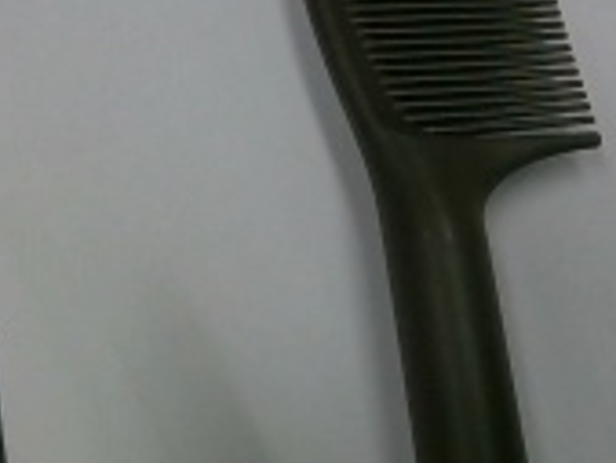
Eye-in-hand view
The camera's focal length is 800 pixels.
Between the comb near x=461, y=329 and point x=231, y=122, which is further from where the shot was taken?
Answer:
point x=231, y=122
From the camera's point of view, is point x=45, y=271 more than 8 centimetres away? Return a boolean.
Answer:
true
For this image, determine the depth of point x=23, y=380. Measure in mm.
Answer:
~144 millimetres
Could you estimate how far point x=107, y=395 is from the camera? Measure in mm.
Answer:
~144 millimetres
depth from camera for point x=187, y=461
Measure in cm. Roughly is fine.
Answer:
~14 centimetres
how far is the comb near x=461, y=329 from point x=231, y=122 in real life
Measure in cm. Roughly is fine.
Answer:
~6 centimetres
